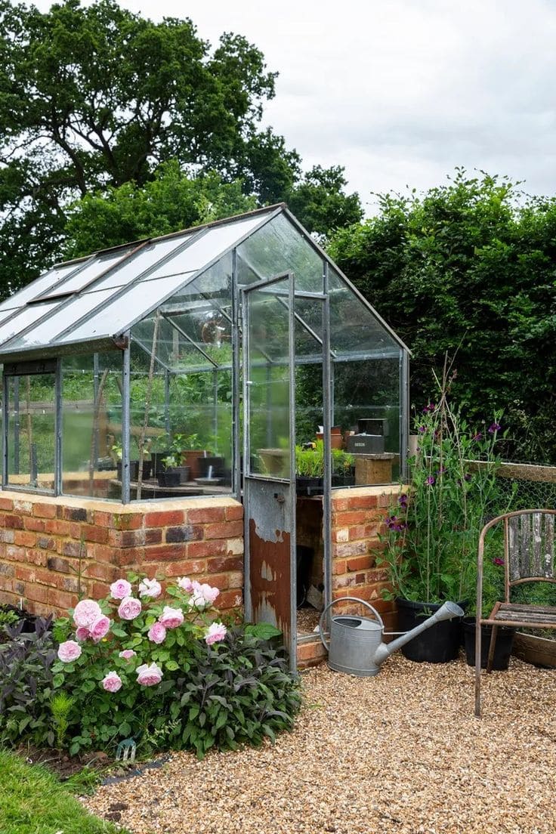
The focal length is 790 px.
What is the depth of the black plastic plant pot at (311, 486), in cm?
494.9
